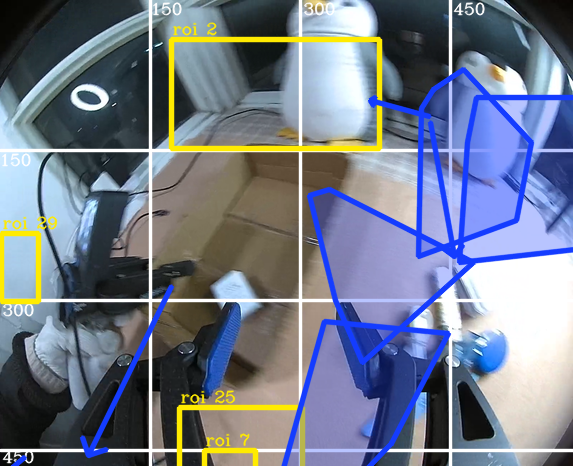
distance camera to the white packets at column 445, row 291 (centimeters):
19.1
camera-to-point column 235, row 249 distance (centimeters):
27.9
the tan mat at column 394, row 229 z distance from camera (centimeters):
24.9
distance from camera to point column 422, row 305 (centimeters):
20.0
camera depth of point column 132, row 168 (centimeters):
43.0
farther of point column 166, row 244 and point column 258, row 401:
point column 166, row 244
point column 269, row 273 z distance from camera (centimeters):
25.2
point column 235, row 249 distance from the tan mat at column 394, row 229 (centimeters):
20.2
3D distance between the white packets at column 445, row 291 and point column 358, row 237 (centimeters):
12.1
